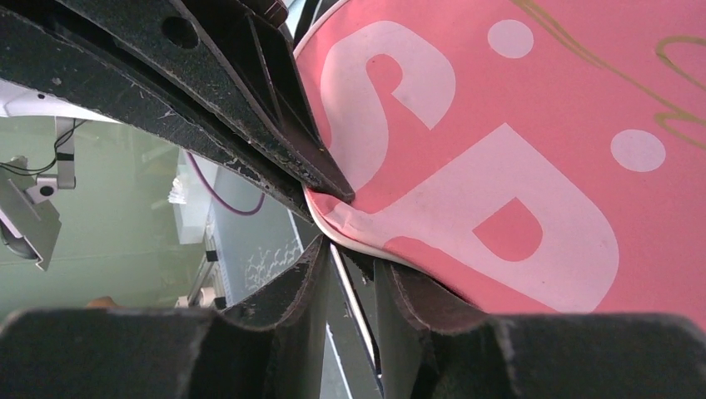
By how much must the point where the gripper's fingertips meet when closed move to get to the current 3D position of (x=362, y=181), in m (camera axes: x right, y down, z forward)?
(0.004, -0.024, 0.001)

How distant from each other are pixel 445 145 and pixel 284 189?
74 mm

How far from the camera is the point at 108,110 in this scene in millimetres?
105

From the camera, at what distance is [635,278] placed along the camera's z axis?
127mm

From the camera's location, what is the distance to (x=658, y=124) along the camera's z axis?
149mm

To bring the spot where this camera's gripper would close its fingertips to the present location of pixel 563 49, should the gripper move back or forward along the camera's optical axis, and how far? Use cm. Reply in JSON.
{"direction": "forward", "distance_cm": 1.9}

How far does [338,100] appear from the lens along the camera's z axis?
17.0 cm

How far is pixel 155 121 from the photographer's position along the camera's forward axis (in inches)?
4.32

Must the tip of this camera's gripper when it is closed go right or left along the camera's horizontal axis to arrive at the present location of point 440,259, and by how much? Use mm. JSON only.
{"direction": "right", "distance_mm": 31}

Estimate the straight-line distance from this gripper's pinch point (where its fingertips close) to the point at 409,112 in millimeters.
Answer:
65

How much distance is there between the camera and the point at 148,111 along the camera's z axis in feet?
0.352

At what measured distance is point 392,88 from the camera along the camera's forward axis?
17.1 cm

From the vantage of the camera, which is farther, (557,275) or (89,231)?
(89,231)

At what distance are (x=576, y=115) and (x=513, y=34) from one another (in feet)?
0.170

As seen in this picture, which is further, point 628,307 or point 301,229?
point 301,229

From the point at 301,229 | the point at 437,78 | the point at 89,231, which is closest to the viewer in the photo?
the point at 437,78

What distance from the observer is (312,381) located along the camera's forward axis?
0.079 m

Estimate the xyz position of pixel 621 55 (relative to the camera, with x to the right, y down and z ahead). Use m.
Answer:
(0.120, -0.065, 0.160)

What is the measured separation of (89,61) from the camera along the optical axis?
94 mm

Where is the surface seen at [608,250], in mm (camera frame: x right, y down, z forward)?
(95, 19, 133)

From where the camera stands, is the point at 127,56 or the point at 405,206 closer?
the point at 127,56

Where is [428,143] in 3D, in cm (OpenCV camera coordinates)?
(3.2, -2.5, 16.0)

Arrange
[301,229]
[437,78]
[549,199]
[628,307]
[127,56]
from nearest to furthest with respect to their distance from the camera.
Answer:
[127,56] < [628,307] < [549,199] < [437,78] < [301,229]

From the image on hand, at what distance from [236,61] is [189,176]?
849mm

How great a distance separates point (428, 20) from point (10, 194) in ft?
2.901

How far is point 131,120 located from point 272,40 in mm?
68

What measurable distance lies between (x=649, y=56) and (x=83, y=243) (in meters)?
1.905
